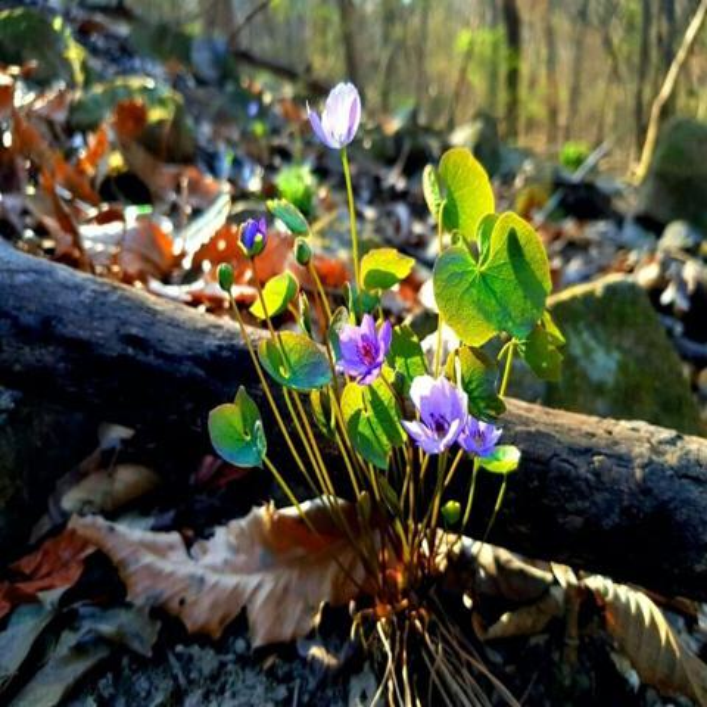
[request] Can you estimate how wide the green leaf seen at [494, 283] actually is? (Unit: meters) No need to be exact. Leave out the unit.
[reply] 0.04
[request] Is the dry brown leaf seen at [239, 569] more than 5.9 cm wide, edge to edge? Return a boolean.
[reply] False
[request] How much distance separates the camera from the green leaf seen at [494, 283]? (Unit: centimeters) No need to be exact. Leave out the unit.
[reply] 40
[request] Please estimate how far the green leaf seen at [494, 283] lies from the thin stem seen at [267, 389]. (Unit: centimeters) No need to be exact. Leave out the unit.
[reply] 9
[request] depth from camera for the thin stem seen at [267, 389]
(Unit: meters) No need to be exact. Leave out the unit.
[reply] 0.44
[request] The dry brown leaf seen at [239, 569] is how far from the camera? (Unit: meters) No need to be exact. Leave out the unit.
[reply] 0.49
